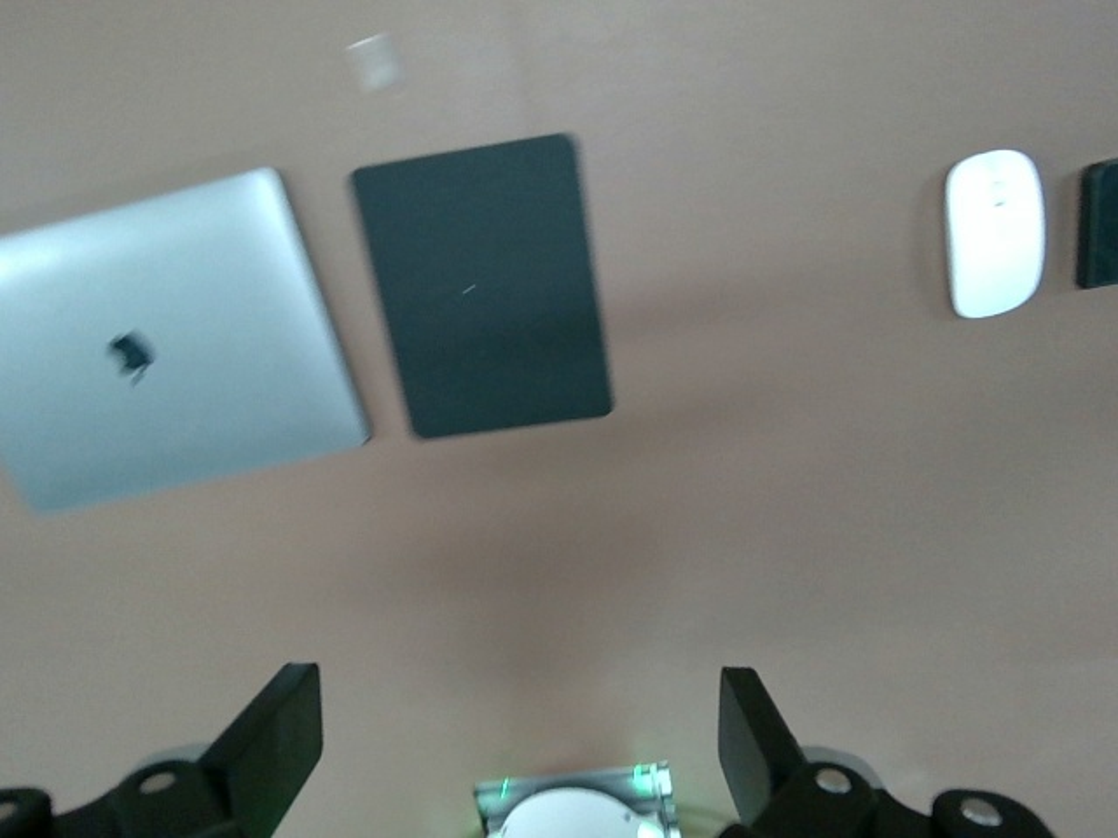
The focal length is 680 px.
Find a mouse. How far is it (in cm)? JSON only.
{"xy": [996, 192], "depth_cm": 45.0}
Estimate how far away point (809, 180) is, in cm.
46.2
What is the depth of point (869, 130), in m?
0.45
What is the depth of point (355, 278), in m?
0.49
